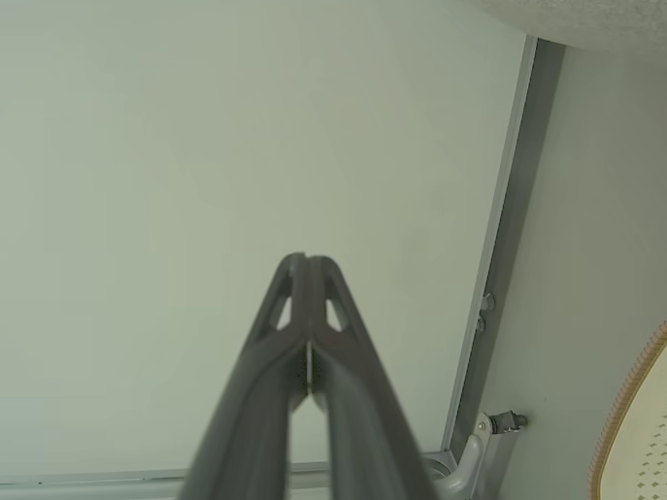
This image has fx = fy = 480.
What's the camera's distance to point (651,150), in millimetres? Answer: 604 millimetres.
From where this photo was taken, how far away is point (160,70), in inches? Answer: 26.1 inches.
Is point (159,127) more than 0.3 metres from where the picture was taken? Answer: Yes.
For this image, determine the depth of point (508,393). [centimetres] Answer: 96.6 centimetres.
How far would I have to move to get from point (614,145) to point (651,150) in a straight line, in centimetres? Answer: 6.6 centimetres.
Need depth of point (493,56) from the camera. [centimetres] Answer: 72.5 centimetres.
